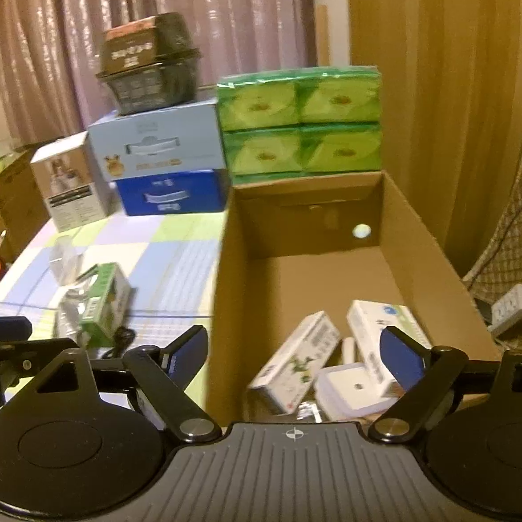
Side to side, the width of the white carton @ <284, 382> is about 4.5 cm.
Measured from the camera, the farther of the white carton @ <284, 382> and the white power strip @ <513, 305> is the white power strip.
